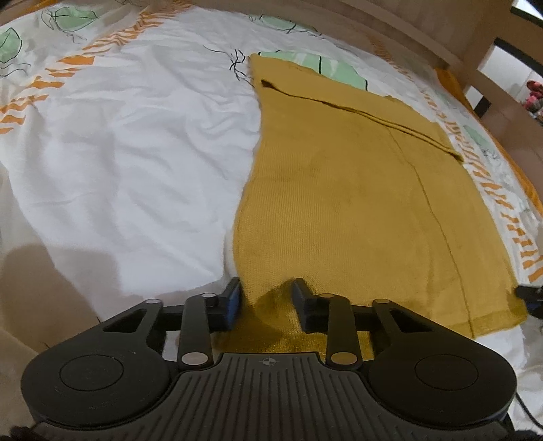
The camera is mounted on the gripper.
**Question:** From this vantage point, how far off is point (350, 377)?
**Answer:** approx. 0.053 m

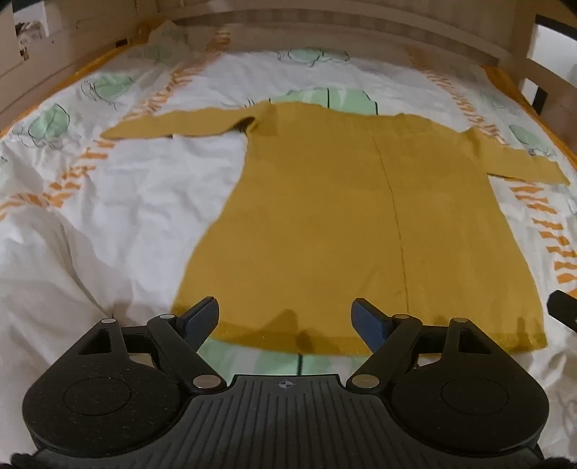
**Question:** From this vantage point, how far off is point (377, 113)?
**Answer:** approx. 0.474 m

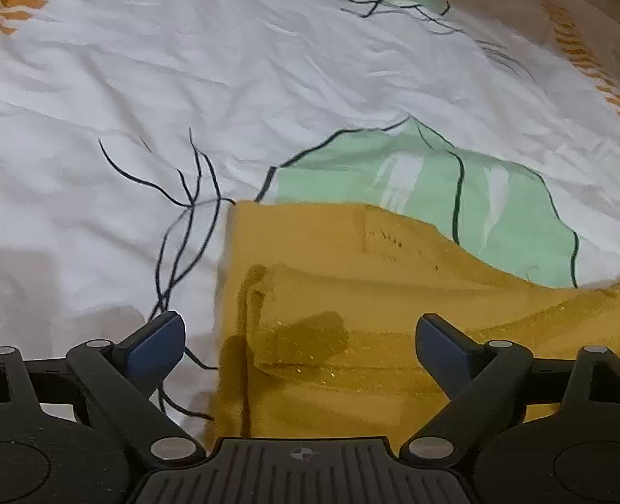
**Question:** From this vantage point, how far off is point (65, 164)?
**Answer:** approx. 0.214 m

